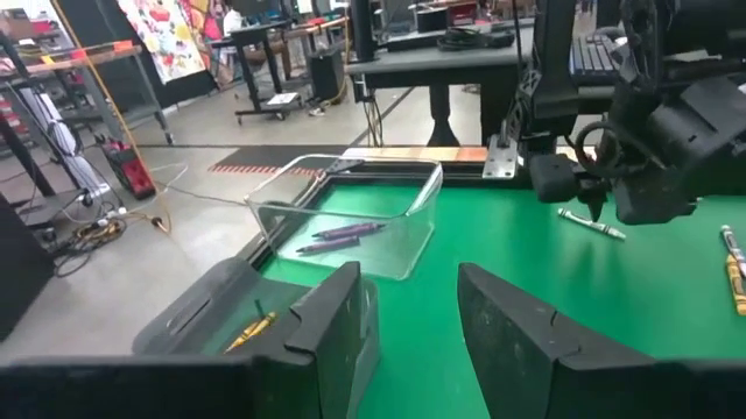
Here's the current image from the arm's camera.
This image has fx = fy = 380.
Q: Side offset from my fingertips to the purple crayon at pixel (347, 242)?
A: left 4.8 cm
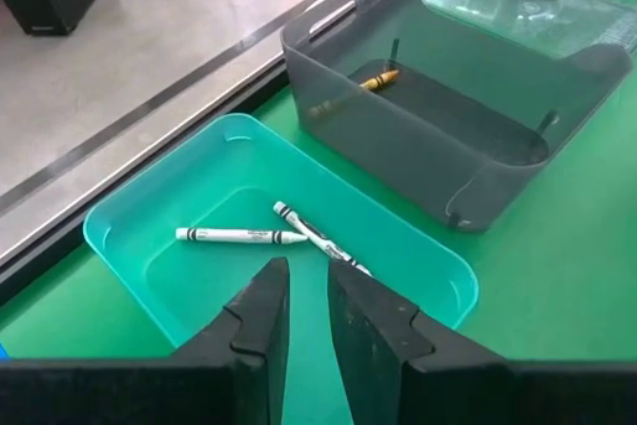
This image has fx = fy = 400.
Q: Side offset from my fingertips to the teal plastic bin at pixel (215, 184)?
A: left 5.3 cm
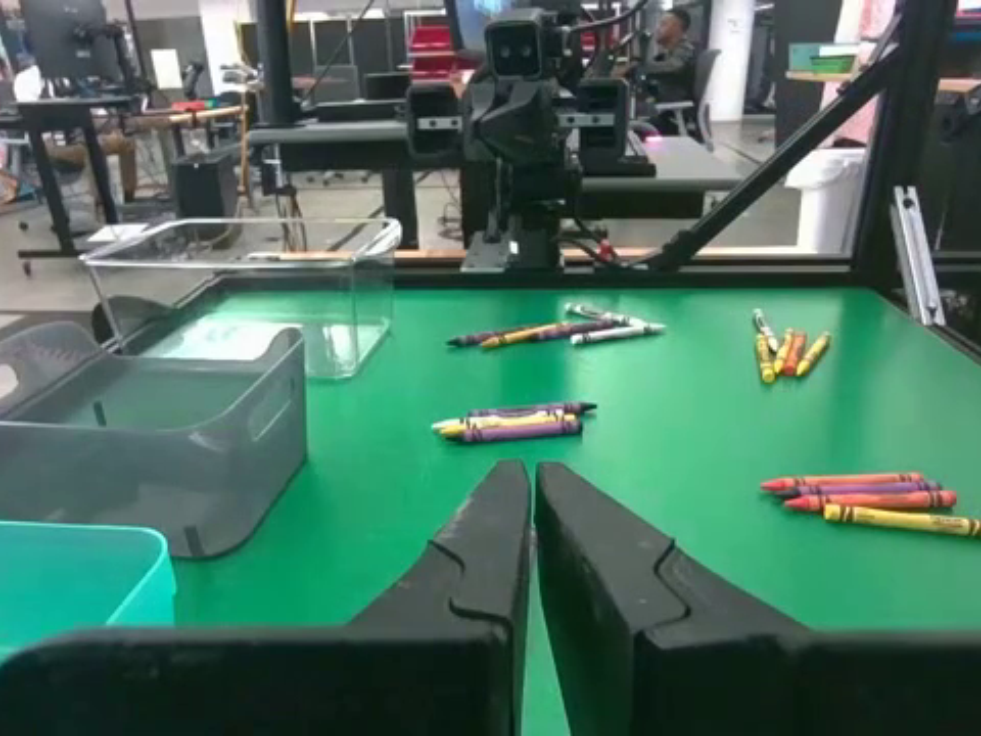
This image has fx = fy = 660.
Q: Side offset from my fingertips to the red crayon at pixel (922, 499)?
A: right 23.5 cm
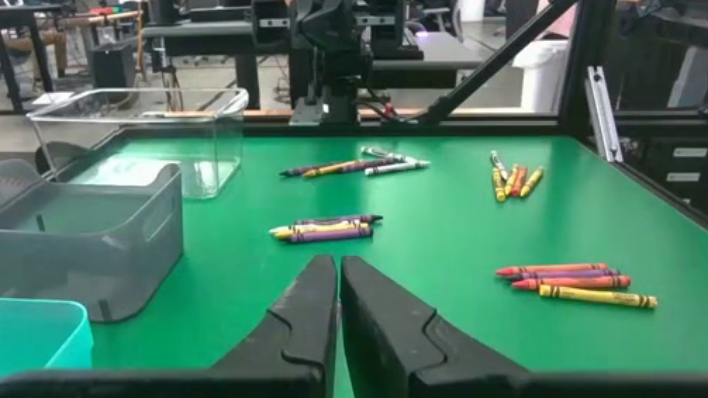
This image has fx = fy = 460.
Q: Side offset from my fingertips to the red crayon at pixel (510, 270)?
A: right 16.5 cm
